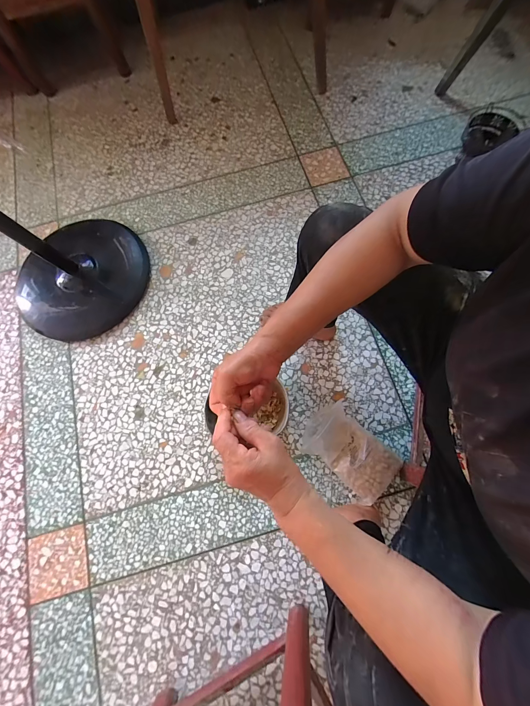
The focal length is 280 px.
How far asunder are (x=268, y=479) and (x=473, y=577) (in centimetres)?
26.1

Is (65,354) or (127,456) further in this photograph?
(65,354)

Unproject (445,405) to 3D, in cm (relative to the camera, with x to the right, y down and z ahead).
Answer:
(25.9, 7.4, 38.7)

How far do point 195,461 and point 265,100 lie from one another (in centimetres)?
126.5

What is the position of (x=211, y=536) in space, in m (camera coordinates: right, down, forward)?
(-0.131, 0.456, 0.715)

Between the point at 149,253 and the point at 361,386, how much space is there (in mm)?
791

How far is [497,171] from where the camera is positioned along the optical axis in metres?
0.202

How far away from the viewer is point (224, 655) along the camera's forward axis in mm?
655

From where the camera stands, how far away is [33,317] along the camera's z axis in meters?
0.864

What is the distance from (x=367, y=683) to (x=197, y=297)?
833 millimetres

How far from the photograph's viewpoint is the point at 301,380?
782 mm

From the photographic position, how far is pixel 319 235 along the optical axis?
382 mm

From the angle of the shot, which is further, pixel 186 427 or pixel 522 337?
pixel 186 427

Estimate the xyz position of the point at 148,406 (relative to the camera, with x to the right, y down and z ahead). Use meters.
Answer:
(-0.327, 0.149, 0.804)

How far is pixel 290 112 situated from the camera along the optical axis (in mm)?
960

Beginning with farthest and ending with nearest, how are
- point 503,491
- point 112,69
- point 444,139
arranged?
1. point 112,69
2. point 444,139
3. point 503,491

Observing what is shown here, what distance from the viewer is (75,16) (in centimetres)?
91.3

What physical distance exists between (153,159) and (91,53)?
47.1cm

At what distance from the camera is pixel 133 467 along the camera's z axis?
76.9 centimetres

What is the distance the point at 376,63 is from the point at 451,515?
4.593 feet

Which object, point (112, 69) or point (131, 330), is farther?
point (112, 69)

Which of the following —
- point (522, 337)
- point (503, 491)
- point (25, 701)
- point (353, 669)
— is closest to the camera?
point (522, 337)

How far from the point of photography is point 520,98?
90.5 cm
